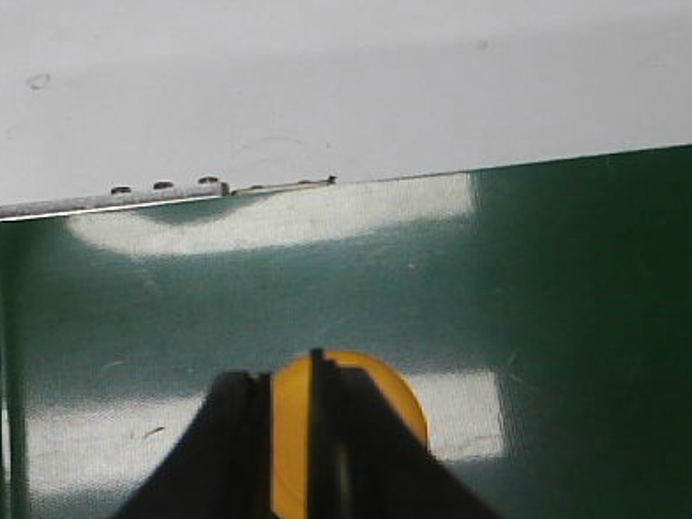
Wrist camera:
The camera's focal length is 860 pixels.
[request] how far is point (428, 495) from point (648, 230) in real life
(Unit: cm) Digits only.
[reply] 21.0
[request] Point (263, 225) is how far from point (195, 265), in cm? Digits only.
[reply] 2.5
[request] dist point (668, 399) to point (336, 461), in cm? Digits only.
[reply] 19.0
